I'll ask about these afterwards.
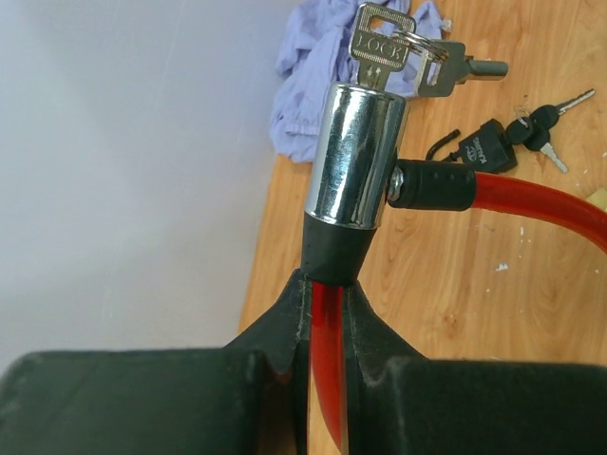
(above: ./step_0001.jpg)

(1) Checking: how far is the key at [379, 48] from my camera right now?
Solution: 12.0 cm
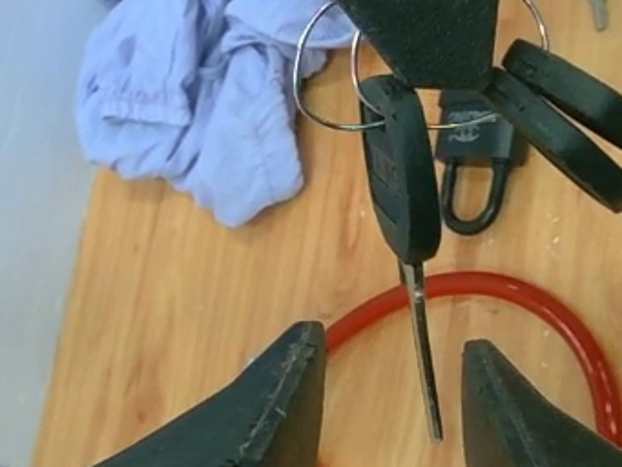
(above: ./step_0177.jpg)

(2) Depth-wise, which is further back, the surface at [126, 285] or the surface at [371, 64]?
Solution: the surface at [126, 285]
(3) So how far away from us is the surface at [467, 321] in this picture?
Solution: 42.7 cm
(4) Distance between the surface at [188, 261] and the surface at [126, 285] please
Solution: 8.4 cm
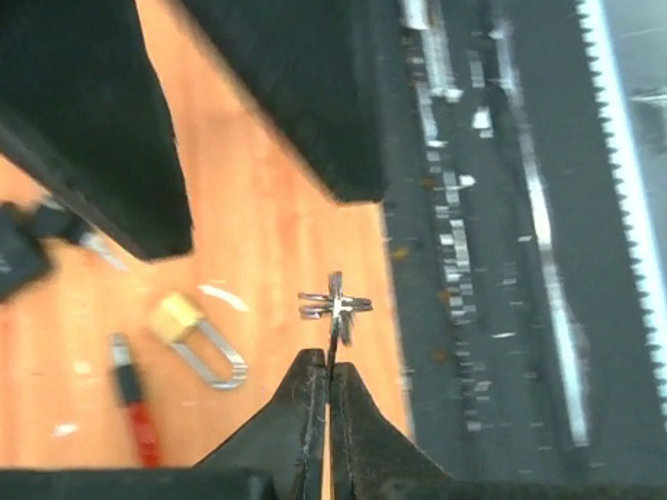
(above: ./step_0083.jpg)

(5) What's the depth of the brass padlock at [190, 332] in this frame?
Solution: 41.2 cm
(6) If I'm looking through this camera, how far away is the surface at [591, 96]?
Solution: 42.5 cm
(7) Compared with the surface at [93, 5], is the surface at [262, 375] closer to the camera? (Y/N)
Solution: N
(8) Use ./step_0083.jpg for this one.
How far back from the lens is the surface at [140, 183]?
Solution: 10.8 cm
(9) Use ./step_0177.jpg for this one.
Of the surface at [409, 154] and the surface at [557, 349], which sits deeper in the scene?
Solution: the surface at [557, 349]
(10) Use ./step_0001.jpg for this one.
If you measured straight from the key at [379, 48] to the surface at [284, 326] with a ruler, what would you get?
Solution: 8.4 cm
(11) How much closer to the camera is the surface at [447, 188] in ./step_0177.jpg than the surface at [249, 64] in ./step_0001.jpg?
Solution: 31.7 cm
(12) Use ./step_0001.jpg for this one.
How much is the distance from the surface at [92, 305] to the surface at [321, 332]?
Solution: 59.9 cm
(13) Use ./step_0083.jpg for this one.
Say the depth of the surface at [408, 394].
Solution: 39.7 cm
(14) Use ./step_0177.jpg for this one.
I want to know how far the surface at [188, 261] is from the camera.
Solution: 62.5 cm
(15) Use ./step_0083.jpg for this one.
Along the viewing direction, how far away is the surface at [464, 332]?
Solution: 39.9 cm
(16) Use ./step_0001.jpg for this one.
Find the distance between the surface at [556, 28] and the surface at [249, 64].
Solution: 51.0 cm
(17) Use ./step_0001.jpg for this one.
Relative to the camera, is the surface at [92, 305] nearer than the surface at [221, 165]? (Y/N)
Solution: Y
